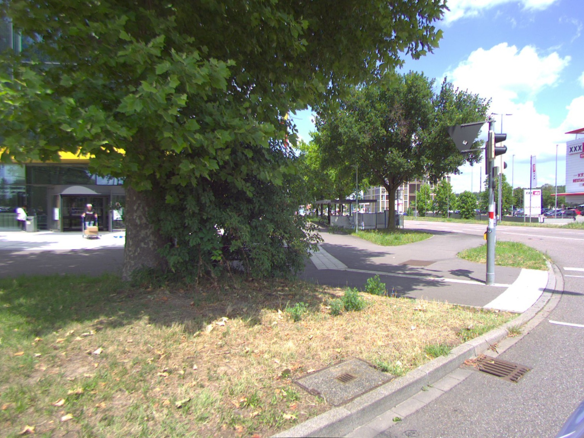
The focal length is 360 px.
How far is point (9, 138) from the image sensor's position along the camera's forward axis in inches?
135

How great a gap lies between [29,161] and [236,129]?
2.15 meters

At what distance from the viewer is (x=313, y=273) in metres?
9.96

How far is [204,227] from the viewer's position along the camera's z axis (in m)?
5.33

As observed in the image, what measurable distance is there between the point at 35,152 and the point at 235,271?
3.60 metres

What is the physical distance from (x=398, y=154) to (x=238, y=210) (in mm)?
17719

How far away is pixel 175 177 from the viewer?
4805mm

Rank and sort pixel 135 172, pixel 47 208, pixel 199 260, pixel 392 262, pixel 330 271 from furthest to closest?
1. pixel 47 208
2. pixel 392 262
3. pixel 330 271
4. pixel 199 260
5. pixel 135 172

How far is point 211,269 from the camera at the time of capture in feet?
21.1

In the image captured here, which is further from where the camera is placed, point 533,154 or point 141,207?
point 533,154

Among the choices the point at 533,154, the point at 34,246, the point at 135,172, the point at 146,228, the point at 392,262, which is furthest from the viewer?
the point at 533,154

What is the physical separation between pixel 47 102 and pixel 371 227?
1114 inches

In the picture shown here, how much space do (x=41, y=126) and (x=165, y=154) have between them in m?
1.73

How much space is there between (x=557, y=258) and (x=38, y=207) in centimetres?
3239

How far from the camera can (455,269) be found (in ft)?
31.2

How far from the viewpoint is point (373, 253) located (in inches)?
545

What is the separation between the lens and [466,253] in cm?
1256

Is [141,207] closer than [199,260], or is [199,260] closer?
[199,260]

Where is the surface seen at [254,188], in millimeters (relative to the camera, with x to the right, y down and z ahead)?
(-587, -471, 5835)

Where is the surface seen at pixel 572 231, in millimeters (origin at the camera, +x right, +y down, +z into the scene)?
(19799, 823, 24615)

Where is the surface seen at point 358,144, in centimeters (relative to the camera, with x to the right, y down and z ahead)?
(425, -461, 2299)

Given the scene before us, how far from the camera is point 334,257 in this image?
12.8 m

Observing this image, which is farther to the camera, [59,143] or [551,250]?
[551,250]
